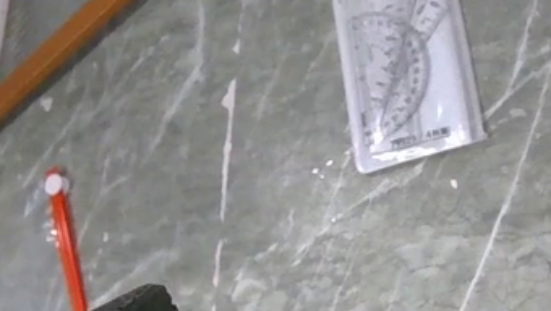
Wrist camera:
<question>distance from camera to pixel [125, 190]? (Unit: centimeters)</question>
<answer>53.3 cm</answer>
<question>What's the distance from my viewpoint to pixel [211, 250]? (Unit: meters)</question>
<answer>0.477 m</answer>
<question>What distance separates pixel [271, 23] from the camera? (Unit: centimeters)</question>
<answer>50.3 cm</answer>
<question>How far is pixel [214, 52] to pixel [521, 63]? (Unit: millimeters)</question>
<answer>223 mm</answer>
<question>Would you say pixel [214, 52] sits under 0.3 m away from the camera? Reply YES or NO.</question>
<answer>NO</answer>
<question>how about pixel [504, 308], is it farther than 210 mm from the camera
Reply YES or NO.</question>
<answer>YES</answer>
